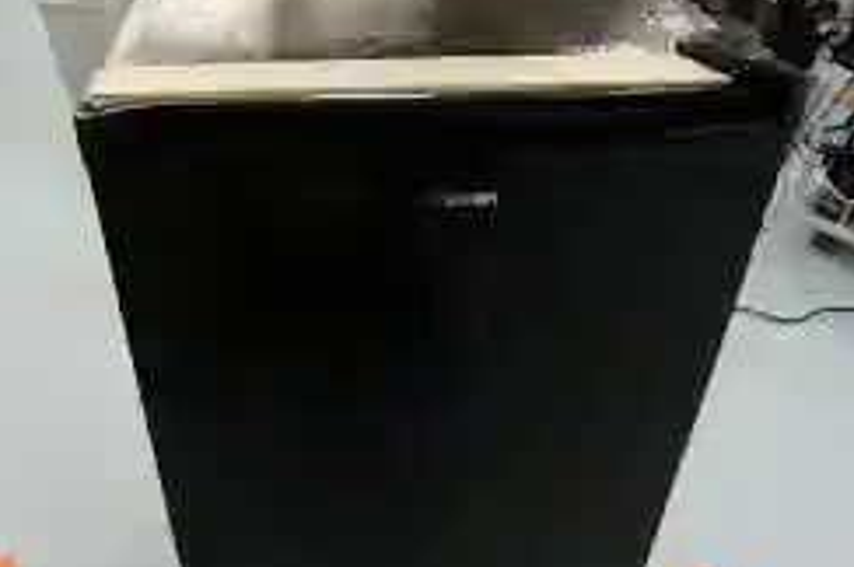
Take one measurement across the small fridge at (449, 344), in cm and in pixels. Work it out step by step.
Real size ≈ 45.8 cm
Edges: (132, 352), (720, 339)
Size in pixels = sqrt((720 - 132)^2 + (352 - 339)^2) = 588 px
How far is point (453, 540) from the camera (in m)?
0.801
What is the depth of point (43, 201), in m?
2.143
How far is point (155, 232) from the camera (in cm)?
57.4
